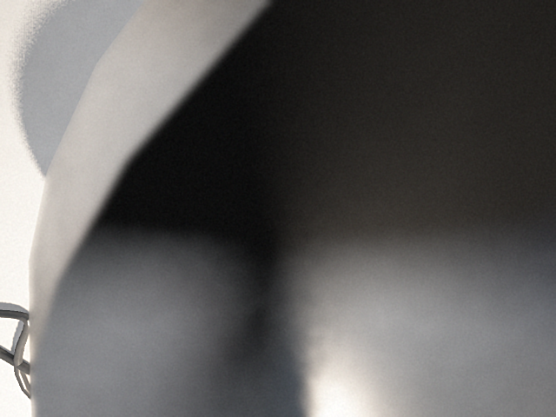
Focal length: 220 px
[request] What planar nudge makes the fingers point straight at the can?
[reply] About 1.1 centimeters right and 7.3 centimeters up.
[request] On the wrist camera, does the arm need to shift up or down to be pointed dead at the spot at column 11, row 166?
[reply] The answer is up.
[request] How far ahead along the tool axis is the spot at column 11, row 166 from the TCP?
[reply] About 2.8 centimeters.
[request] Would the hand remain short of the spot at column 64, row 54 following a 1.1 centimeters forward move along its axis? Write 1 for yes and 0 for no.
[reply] 1
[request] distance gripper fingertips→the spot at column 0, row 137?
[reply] 17.4 centimeters.
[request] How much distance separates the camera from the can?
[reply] Roughly 0.5 centimeters.
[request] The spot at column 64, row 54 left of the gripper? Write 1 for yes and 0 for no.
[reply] 1
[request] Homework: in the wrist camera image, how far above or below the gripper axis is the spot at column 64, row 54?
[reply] Roughly 11.8 centimeters up.
